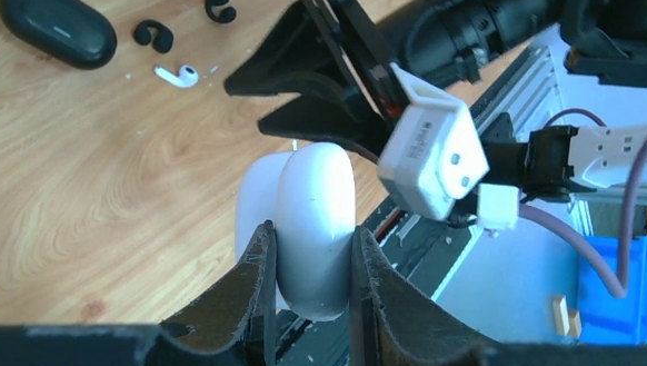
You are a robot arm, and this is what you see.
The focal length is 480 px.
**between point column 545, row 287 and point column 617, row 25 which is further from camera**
Point column 545, row 287

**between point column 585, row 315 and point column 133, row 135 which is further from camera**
Point column 585, row 315

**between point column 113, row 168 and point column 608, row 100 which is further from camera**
Point column 608, row 100

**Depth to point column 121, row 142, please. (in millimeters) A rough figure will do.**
332 millimetres

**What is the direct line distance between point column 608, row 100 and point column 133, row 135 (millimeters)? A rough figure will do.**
805 millimetres

